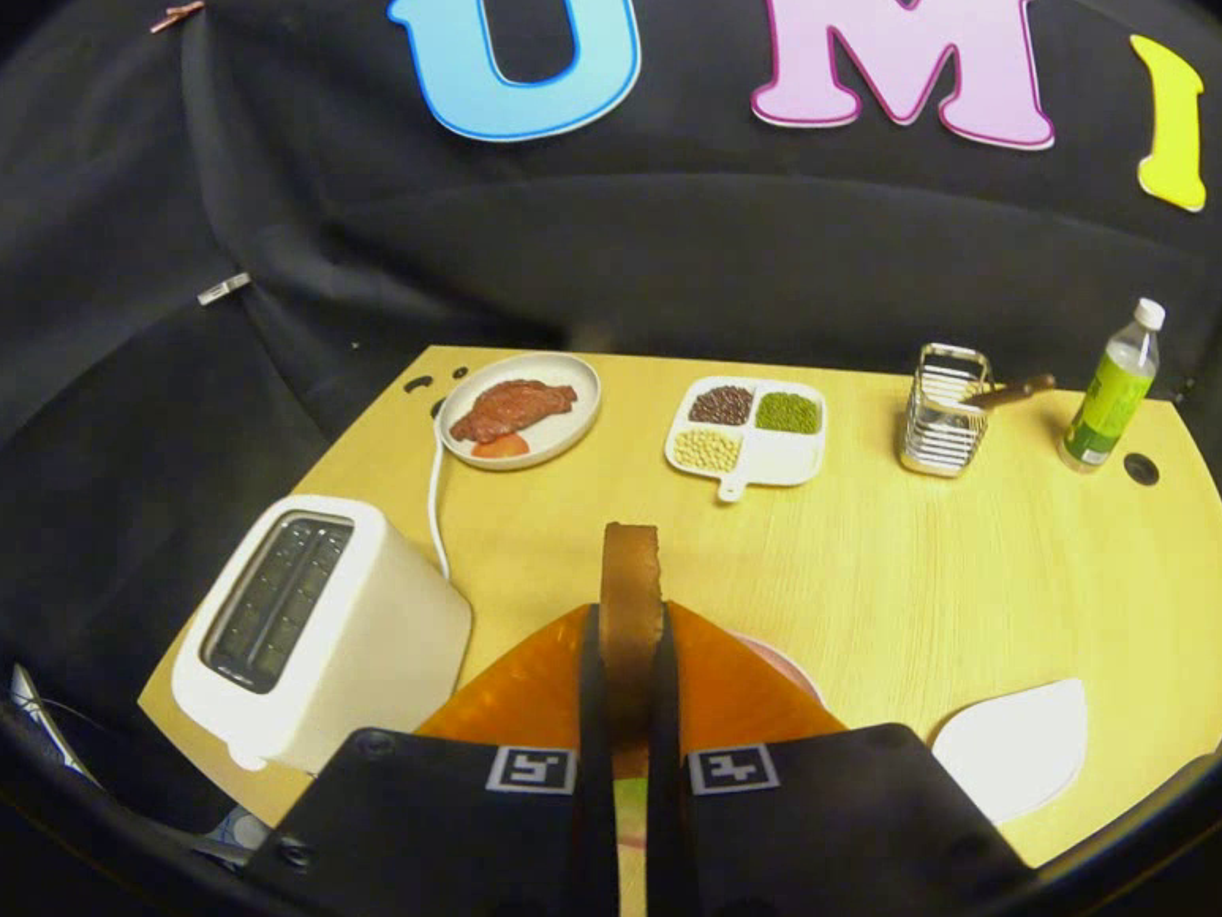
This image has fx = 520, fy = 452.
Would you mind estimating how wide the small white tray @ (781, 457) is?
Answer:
16 centimeters
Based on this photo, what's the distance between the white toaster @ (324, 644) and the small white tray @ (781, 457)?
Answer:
43 centimeters
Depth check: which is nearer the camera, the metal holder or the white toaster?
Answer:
the white toaster
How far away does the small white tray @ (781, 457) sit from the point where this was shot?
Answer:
50 centimeters
